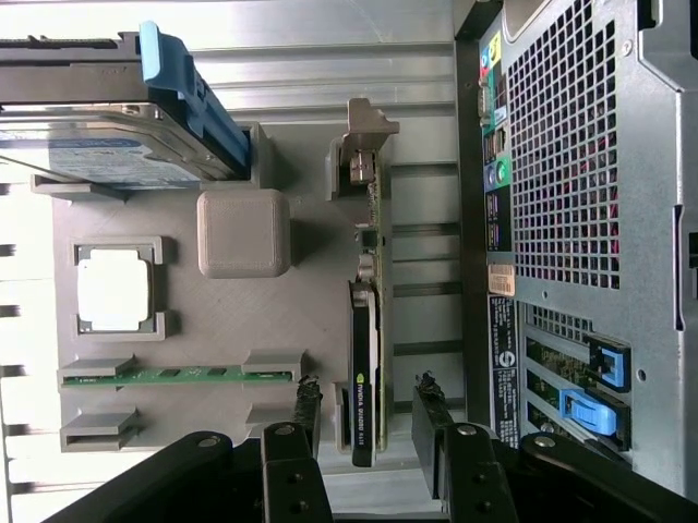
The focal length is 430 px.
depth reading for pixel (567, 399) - 16.9 centimetres
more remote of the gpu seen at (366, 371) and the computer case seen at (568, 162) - the gpu
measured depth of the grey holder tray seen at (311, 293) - 28.2 centimetres
